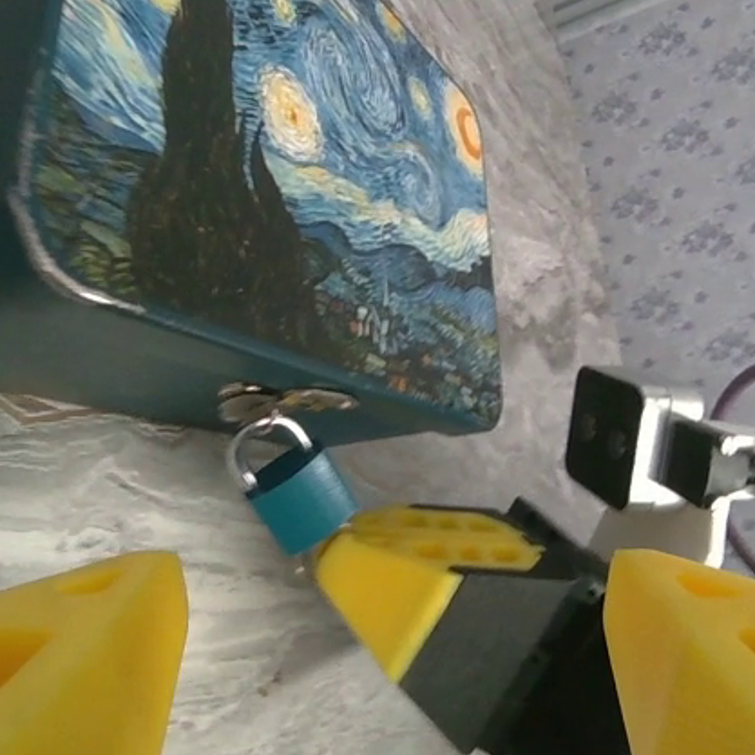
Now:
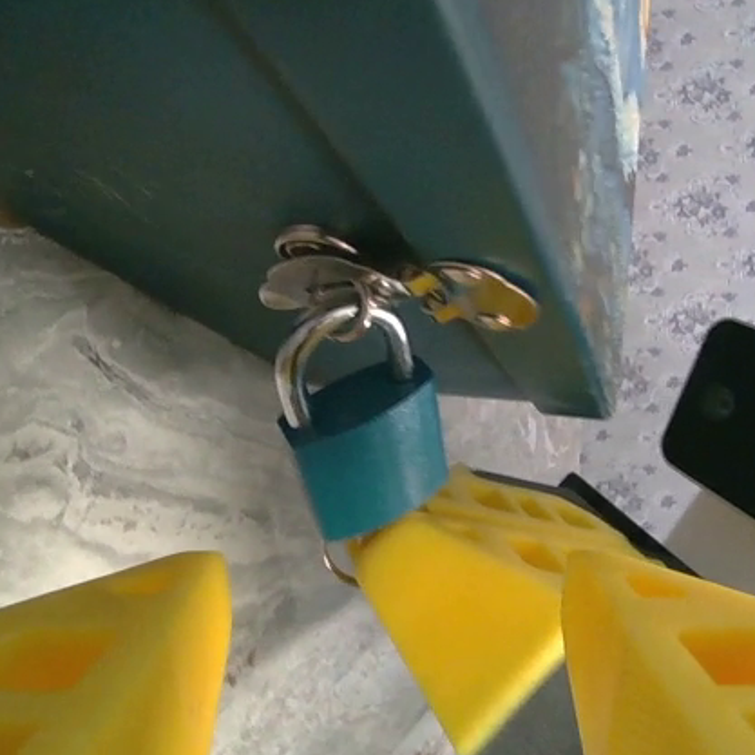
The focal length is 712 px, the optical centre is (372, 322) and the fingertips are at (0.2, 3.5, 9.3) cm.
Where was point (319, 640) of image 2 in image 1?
[341, 667]
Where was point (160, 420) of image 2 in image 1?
[173, 516]
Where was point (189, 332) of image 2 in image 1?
[185, 457]
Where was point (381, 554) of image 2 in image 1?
[327, 563]
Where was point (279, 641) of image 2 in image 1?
[301, 666]
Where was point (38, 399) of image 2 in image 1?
[90, 512]
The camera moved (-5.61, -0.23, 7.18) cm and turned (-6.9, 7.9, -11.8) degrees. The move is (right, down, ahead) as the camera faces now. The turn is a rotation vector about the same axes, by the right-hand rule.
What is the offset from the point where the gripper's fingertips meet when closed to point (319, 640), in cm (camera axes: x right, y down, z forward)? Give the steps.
Same point in image 1: (341, 667)
Lens distortion: small
Corrected for the turn = (341, 667) rotated by (6.9, -7.9, 11.8) degrees = (186, 550)
Parallax in x = 186 − 319 = -133 px
Pixels from centre = 186 − 372 = -186 px
Depth = (focal length × move right − pixels from centre × move ahead) ÷ parallax = (712 × (-5.61) − (-186) × 7.18) ÷ (-133) = (-3994.32 − (-1335.48)) ÷ (-133) = -2658.84 ÷ (-133) = 20.0 cm
Right of the camera = (x − centre x) × depth ÷ focal length = (319 − 372) × 20.0 ÷ 712 = -1.5 cm
Down from the camera = (y − centre y) × depth ÷ focal length = (640 − 322) × 20.0 ÷ 712 = 8.9 cm
From the fingertips = (right, down, depth) − fingertips = (-1.5, 8.9, 20.0) − (0.2, 3.5, 9.3) = (-1.7, 5.4, 10.7) cm
Between the fingers? no
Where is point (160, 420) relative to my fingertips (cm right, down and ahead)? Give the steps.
Same point in image 1: (173, 516)
Lens distortion: small
Corrected for the turn = (173, 516) rotated by (6.9, -7.9, 11.8) degrees = (40, 379)
Parallax in x = 40 − 160 = -120 px
Pixels from centre = 40 − 372 = -332 px
Depth = (focal length × move right − pixels from centre × move ahead) ÷ parallax = (712 × (-5.61) − (-332) × 7.18) ÷ (-120) = (-3994.32 − (-2383.76)) ÷ (-120) = -1610.56 ÷ (-120) = 13.4 cm
Right of the camera = (x − centre x) × depth ÷ focal length = (160 − 372) × 13.4 ÷ 712 = -4.0 cm
Down from the camera = (y − centre y) × depth ÷ focal length = (420 − 322) × 13.4 ÷ 712 = 1.8 cm
From the fingertips = (right, down, depth) − fingertips = (-4.0, 1.8, 13.4) − (0.2, 3.5, 9.3) = (-4.2, -1.7, 4.1) cm
Between the fingers? no
